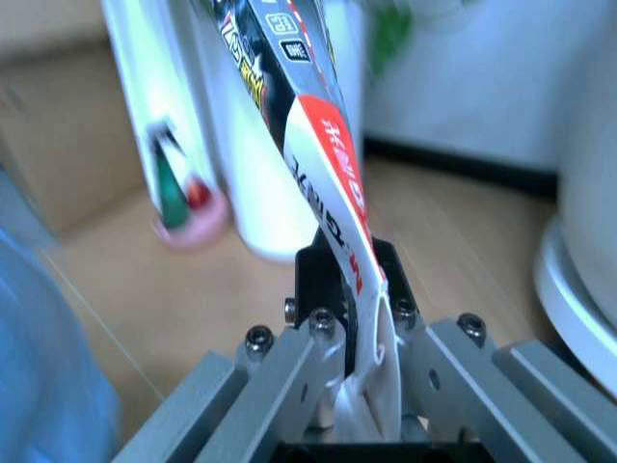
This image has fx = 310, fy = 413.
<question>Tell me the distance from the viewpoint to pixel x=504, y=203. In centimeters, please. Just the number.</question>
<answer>83.3</answer>
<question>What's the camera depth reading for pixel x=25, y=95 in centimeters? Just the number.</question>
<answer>79.2</answer>
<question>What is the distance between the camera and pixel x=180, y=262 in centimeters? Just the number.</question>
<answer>84.1</answer>
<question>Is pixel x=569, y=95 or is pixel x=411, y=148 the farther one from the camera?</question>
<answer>pixel x=411, y=148</answer>
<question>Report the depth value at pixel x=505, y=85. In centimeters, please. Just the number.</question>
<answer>78.3</answer>
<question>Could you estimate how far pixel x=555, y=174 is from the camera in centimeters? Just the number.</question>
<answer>76.2</answer>
